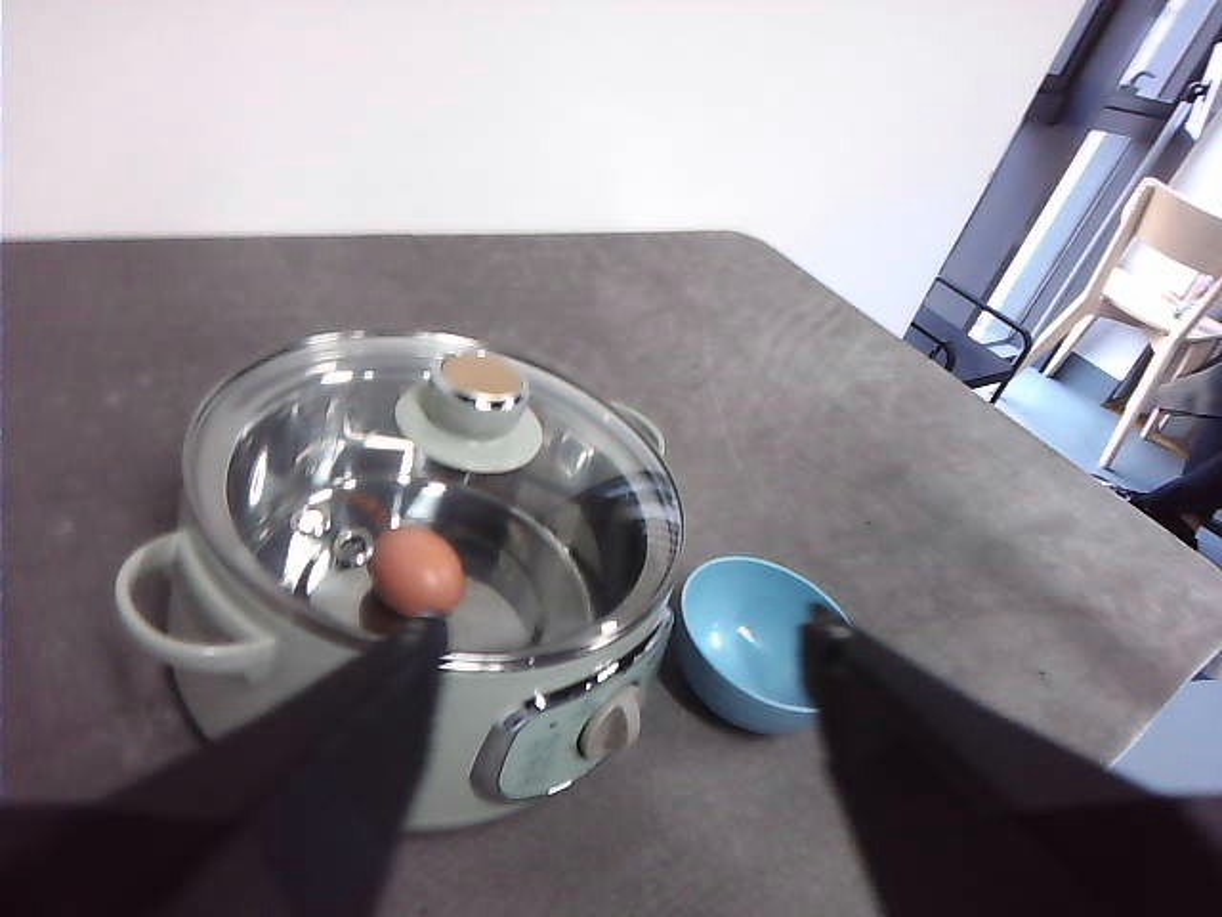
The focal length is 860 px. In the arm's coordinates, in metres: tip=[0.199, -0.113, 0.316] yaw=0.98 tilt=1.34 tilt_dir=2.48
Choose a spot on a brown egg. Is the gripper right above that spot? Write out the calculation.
Brown egg: at (417, 570)
Going straight down, the gripper lands: below the picture
Gap right in the picture ≈ -0.047 m
Gap up in the picture ≈ 0.259 m
Picture right, in the arm's axes = (cos(yaw), sin(yaw)) = (cos(0.98), sin(0.98)) = (0.557, 0.830)
Picture up, in the arm's axes = (-sin(yaw), cos(yaw)) = (-0.830, 0.557)
Move = gap right × picture right + gap up × picture up = -0.047 × (0.557, 0.830) + 0.259 × (-0.830, 0.557) = (-0.241, 0.105) m
New position = tip + move = (0.199, -0.113) + (-0.241, 0.105) = (-0.042, -0.008) m
Length of the move = √((-0.241)² + 0.105²) = 0.263 m
Lined up (within 0.02 m)? 0.263 ≥ 0.02, so no
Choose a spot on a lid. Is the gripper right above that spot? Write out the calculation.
Lid: at (480, 405)
Going straight down, the gripper lands: below the picture
Gap right in the picture ≈ -0.033 m
Gap up in the picture ≈ 0.244 m
Picture right, in the arm's axes = (cos(yaw), sin(yaw)) = (cos(0.98), sin(0.98)) = (0.557, 0.830)
Picture up, in the arm's axes = (-sin(yaw), cos(yaw)) = (-0.830, 0.557)
Move = gap right × picture right + gap up × picture up = -0.033 × (0.557, 0.830) + 0.244 × (-0.830, 0.557) = (-0.221, 0.109) m
New position = tip + move = (0.199, -0.113) + (-0.221, 0.109) = (-0.022, -0.004) m
Length of the move = √((-0.221)² + 0.109²) = 0.246 m
Lined up (within 0.02 m)? 0.246 ≥ 0.02, so no
